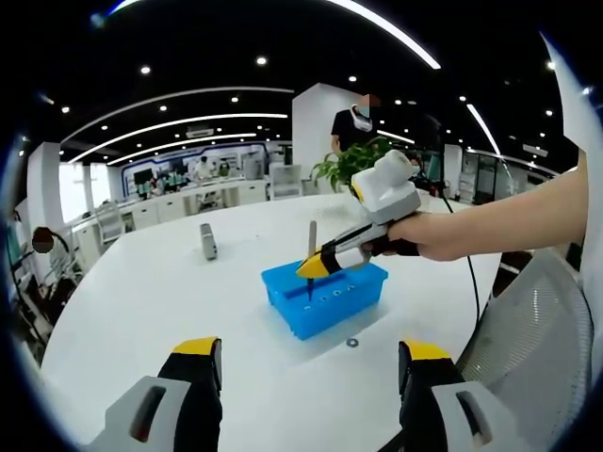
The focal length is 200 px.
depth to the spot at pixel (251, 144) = 470.3 cm
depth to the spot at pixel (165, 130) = 345.1 cm
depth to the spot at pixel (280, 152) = 499.0 cm
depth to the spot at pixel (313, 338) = 24.5 cm
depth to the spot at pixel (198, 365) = 6.8 cm
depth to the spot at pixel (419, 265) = 42.0 cm
